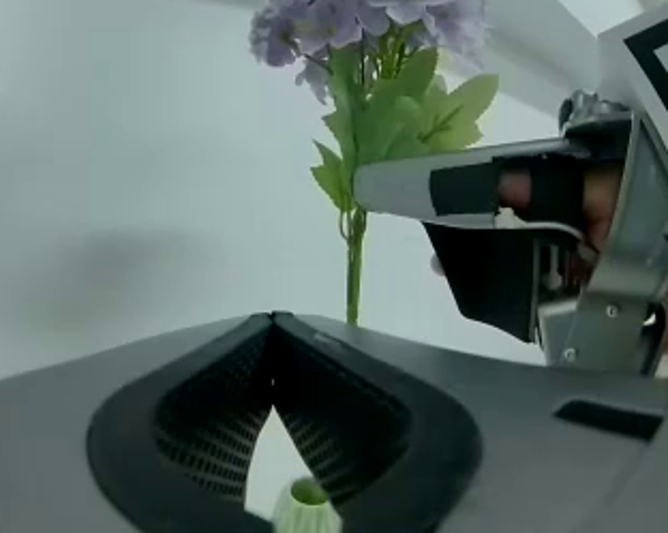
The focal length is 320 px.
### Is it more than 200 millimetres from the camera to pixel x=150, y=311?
yes

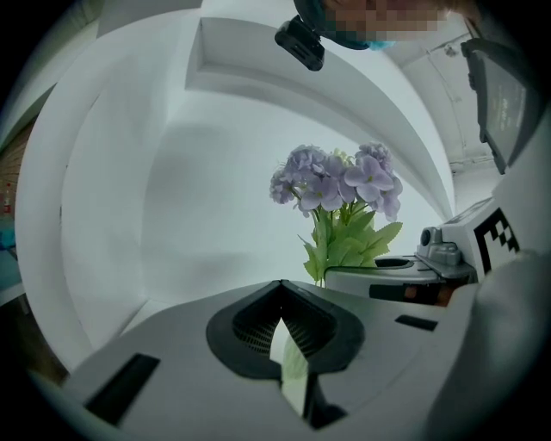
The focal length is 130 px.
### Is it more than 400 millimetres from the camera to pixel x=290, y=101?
no

